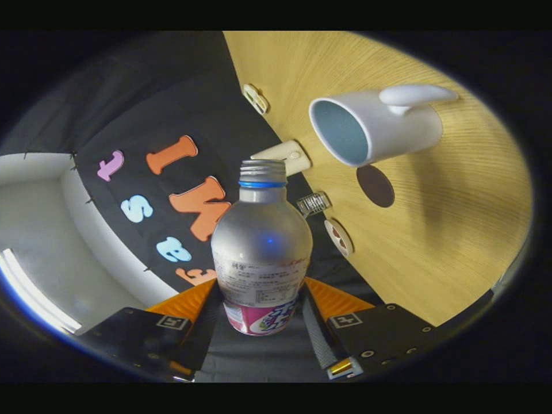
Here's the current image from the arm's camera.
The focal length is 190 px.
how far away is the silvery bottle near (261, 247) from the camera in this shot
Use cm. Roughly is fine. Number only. 9
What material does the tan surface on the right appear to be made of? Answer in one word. Wood
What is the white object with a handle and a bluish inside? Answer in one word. Mug
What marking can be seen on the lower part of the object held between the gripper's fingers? It has a printed label with small dark text and a pink band at the bottom.
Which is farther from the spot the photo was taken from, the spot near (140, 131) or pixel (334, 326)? spot near (140, 131)
